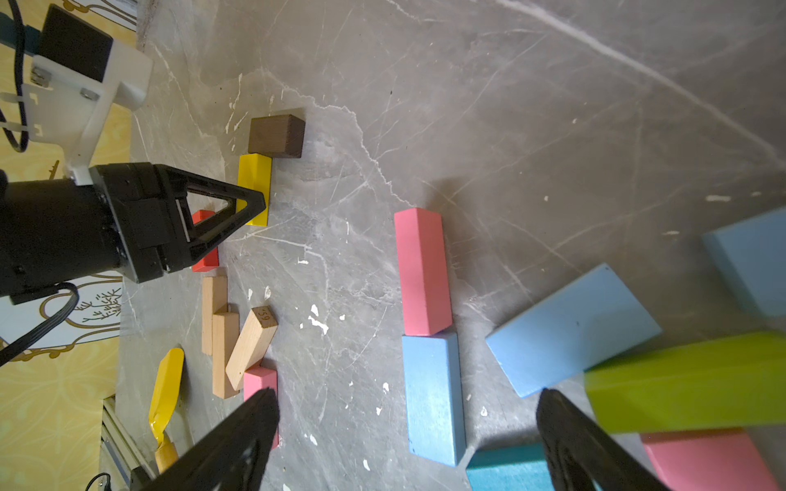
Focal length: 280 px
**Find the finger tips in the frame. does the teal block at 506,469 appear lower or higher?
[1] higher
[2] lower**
[2] lower

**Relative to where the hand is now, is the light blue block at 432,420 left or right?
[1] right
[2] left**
[1] right

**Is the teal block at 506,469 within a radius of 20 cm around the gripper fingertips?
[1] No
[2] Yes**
[2] Yes

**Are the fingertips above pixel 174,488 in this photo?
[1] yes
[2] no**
[1] yes

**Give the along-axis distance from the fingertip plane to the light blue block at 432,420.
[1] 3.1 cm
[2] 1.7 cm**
[1] 3.1 cm

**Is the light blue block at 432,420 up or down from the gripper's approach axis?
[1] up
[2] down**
[2] down

